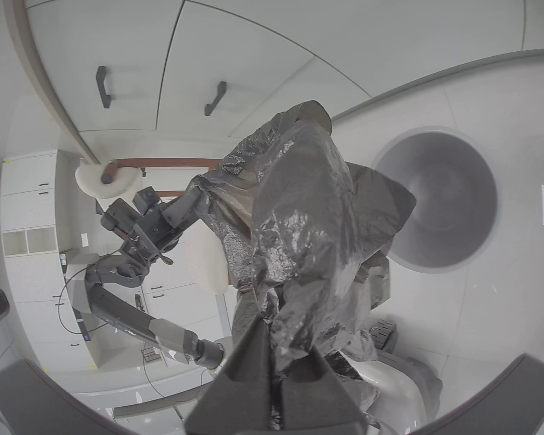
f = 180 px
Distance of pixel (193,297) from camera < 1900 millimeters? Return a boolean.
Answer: true
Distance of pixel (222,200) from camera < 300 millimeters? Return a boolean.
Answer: true
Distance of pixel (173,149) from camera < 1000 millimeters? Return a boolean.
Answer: true
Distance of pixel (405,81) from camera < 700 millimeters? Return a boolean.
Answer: true
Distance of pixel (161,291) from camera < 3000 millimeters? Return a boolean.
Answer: true
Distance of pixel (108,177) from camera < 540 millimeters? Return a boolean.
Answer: true
